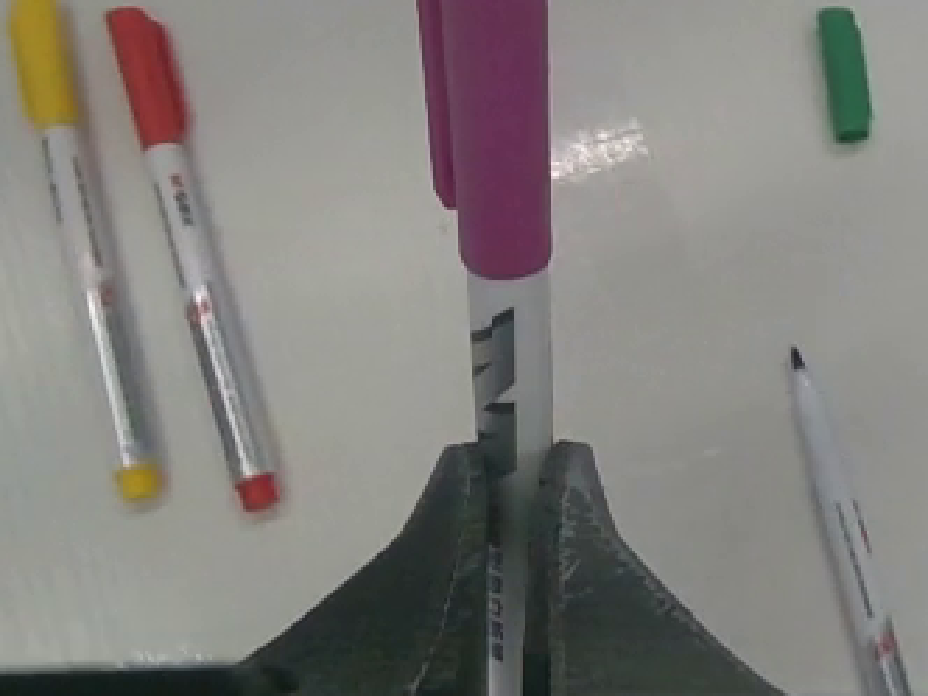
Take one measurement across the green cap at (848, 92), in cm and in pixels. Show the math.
True size ~ 4.2 cm
Endpoints: (836, 10), (855, 140)
Apparent size = sqrt((855 - 836)**2 + (140 - 10)**2) = 131 px
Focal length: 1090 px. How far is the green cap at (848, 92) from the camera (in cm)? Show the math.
Depth = focal length * true size / apparent size = 1090 * 4.2 / 131 = 34.9 cm
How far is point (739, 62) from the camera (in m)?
0.337
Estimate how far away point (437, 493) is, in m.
0.122
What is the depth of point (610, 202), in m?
0.316
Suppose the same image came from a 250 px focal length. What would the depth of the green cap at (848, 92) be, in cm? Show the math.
Depth = focal length * true size / apparent size = 250 * 4.2 / 131 = 8.0 cm
